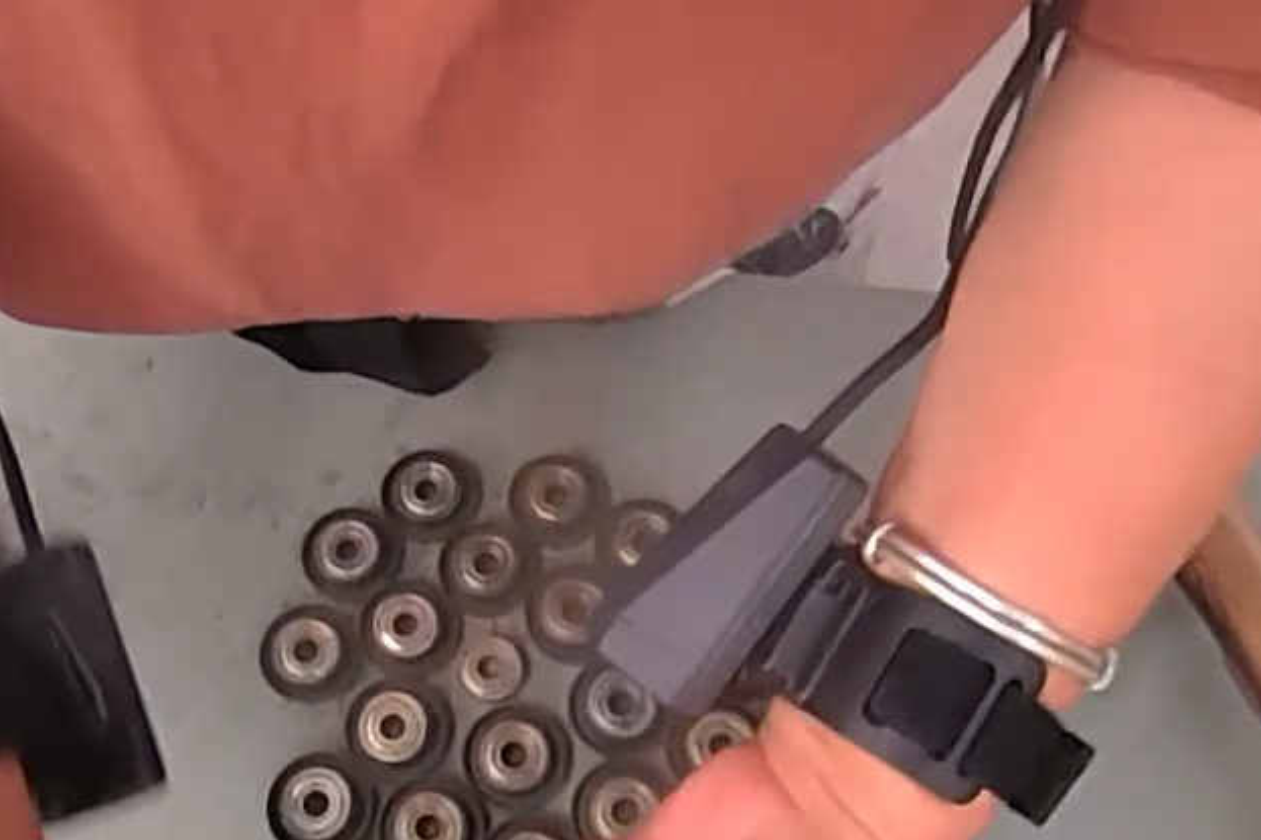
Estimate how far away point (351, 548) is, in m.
0.39
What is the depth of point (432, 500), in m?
0.40
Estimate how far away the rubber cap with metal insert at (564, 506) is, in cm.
40.2
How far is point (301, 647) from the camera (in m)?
0.38
